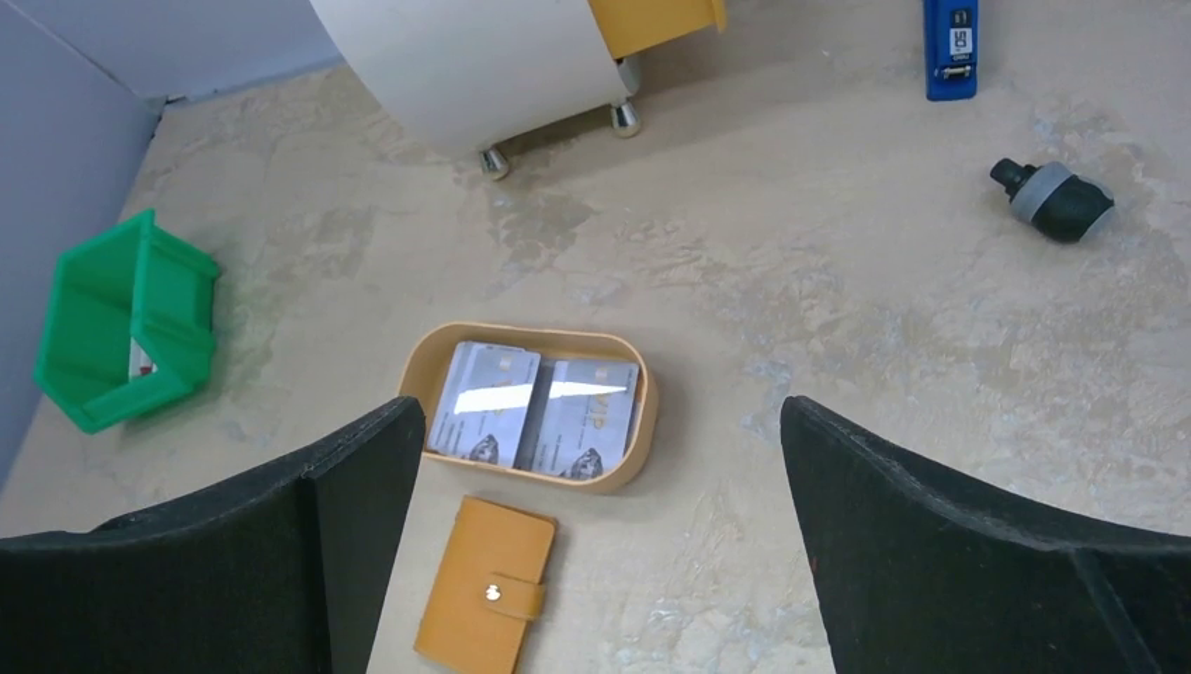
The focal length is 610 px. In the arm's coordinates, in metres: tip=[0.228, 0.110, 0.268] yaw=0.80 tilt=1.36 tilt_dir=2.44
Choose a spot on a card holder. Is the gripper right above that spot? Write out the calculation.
Card holder: at (485, 600)
Where the gripper would land: (739, 547)
Error right in the picture ≈ -0.161 m
Error up in the picture ≈ -0.028 m
Picture right, in the arm's axes = (cos(yaw), sin(yaw)) = (cos(0.80), sin(0.80)) = (0.697, 0.717)
Picture up, in the arm's axes = (-sin(yaw), cos(yaw)) = (-0.717, 0.697)
Move = error right × picture right + error up × picture up = -0.161 × (0.697, 0.717) + (-0.028) × (-0.717, 0.697) = (-0.092, -0.135) m
Target = tip + move = (0.228, 0.110) + (-0.092, -0.135) = (0.136, -0.025) m
Distance to move = √((-0.092)² + (-0.135)²) = 0.163 m
Lined up (within 0.02 m)? 0.163 ≥ 0.02, so no
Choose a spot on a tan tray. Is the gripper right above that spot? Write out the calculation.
Tan tray: at (556, 343)
Where the gripper would land: (739, 547)
Error right in the picture ≈ -0.112 m
Error up in the picture ≈ 0.142 m
Picture right, in the arm's axes = (cos(yaw), sin(yaw)) = (cos(0.80), sin(0.80)) = (0.697, 0.717)
Picture up, in the arm's axes = (-sin(yaw), cos(yaw)) = (-0.717, 0.697)
Move = error right × picture right + error up × picture up = -0.112 × (0.697, 0.717) + 0.142 × (-0.717, 0.697) = (-0.180, 0.019) m
Target = tip + move = (0.228, 0.110) + (-0.180, 0.019) = (0.048, 0.129) m
Distance to move = √((-0.180)² + 0.019²) = 0.181 m
Lined up (within 0.02 m)? 0.181 ≥ 0.02, so no
